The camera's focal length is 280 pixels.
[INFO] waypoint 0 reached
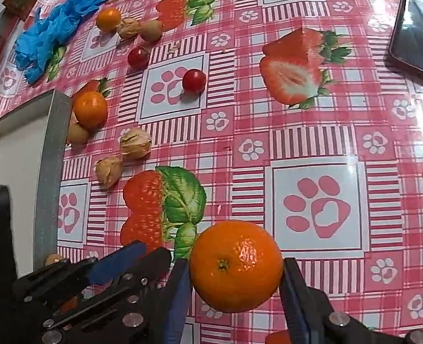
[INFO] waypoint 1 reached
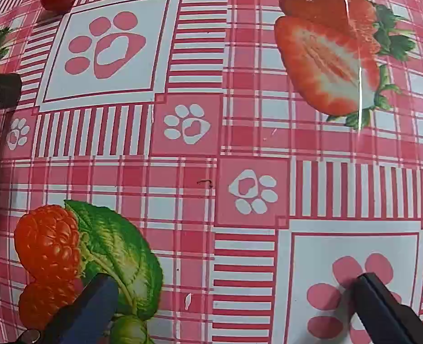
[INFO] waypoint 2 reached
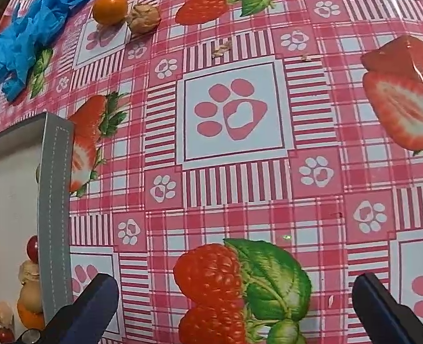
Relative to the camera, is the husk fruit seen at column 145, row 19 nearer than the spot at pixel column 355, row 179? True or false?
false
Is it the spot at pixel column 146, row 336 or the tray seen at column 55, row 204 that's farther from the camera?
the tray seen at column 55, row 204
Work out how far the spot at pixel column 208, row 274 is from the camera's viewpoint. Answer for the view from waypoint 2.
16.2 cm
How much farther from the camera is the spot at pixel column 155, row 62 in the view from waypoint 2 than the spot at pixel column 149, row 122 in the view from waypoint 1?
9.0 cm
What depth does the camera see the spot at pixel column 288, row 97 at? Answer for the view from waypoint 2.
16.6 cm
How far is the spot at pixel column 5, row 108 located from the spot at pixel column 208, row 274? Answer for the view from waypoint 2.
35.3 cm
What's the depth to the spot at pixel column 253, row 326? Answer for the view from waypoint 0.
18.4 cm
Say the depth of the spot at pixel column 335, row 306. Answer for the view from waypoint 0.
16.5 cm
